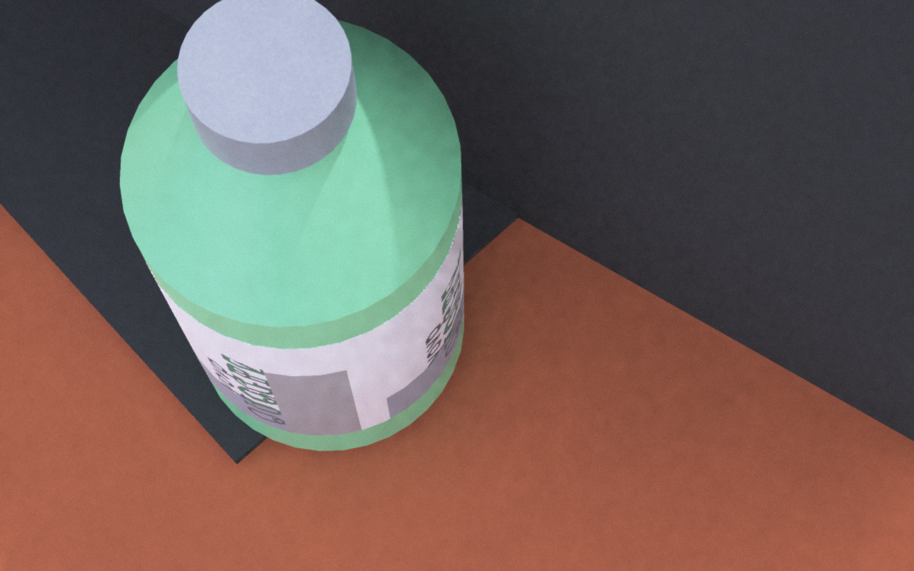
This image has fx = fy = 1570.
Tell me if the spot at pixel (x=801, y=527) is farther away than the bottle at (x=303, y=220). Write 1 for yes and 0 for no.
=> 1
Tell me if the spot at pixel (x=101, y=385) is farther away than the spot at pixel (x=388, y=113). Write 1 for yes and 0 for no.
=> 1
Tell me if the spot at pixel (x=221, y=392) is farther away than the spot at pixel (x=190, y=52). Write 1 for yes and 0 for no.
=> 1
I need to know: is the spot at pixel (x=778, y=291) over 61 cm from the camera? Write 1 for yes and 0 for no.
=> 0
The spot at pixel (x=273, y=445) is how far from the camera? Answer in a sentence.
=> The spot at pixel (x=273, y=445) sits about 38.9 cm away.
